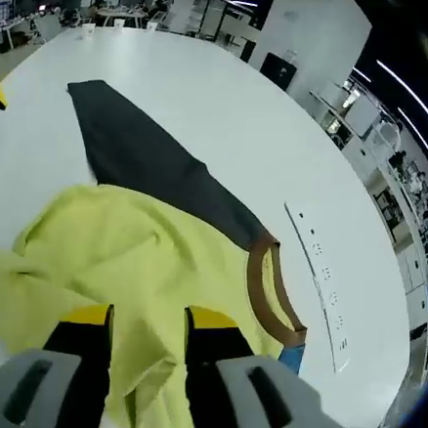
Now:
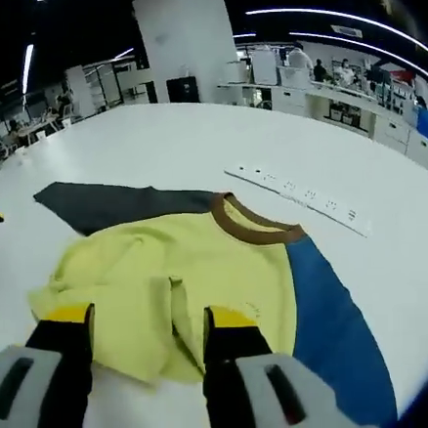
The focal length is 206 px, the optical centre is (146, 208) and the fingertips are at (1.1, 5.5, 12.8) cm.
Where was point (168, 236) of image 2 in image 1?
[190, 255]
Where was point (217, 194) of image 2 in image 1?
[266, 233]
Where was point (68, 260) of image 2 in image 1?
[58, 206]
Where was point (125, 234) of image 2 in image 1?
[144, 213]
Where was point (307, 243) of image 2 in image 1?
[298, 354]
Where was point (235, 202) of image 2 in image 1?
[276, 259]
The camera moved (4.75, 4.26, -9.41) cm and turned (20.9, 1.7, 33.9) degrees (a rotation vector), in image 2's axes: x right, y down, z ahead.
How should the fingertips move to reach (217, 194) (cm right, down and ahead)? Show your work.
In image 1: (266, 233)
Lens distortion: too large to triangulate
Depth by eye ≈ 31.0 cm
Right of the camera ≈ 11.1 cm
Down from the camera ≈ -2.1 cm
From the fingertips = (right, down, depth) - fingertips = (11.1, -2.1, 31.0) - (1.1, 5.5, 12.8) = (10.0, -7.6, 18.2) cm
If I closed now, would that point be between the fingertips? no
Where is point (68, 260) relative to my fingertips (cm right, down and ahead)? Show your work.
In image 1: (58, 206)
Lens distortion: small
With the camera's turn undone = (58, 206) rotated by (-20.9, -1.7, -33.9) degrees = (80, 340)
Shift in y = 340 - 260 = 80 px
Pixels from centre = 340 - 208 = 132 px
Depth = (focal length × move down - pixels from centre × move ahead) / shift = (206 × 4.26 - 132 × (-9.41)) / 80 = (877.56 - (-1242.12)) / 80 = 2119.68 / 80 = 26.5 cm
Right of the camera ≈ -10.8 cm
Down from the camera ≈ 7.3 cm
From the fingertips = (right, down, depth) - fingertips = (-10.8, 7.3, 26.5) - (1.1, 5.5, 12.8) = (-11.9, 1.8, 13.7) cm
If I closed now, would that point be between the fingertips? no
